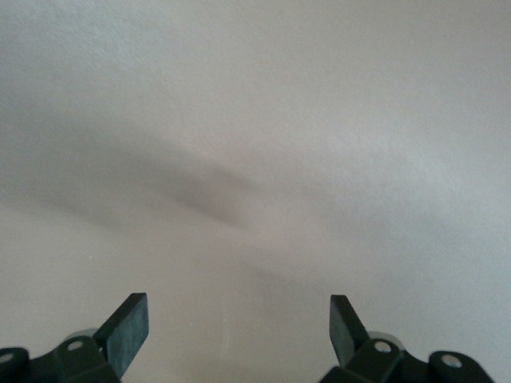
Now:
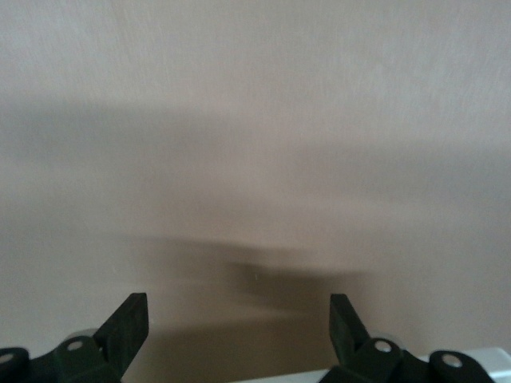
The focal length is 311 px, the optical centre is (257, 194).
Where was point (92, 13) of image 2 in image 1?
[207, 345]
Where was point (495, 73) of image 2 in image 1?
out of view
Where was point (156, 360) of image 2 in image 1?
out of view
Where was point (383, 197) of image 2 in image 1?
out of view
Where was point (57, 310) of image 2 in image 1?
out of view
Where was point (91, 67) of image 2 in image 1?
[192, 366]
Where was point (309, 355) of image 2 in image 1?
out of view
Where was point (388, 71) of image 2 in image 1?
out of view
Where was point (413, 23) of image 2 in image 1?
out of view
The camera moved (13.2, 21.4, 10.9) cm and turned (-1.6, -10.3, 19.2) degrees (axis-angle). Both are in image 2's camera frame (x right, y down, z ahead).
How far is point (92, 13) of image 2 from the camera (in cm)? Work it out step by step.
In image 1: (207, 345)
Lens distortion: small
Corrected for the turn = (207, 345) rotated by (1.6, 10.3, -19.2) degrees = (313, 333)
Shift in y = 333 - 13 = 320 px
Pixels from centre = 333 - 194 = 139 px
Depth = (focal length · move down - pixels from centre · move ahead) / shift = (311 · 21.4 - 139 · 10.9) / 320 = (6655.4 - 1515.1) / 320 = 5140.3 / 320 = 16.1 cm
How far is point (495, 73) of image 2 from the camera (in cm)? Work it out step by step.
In image 1: out of view, so can't triangulate
Depth ≈ 16.2 cm
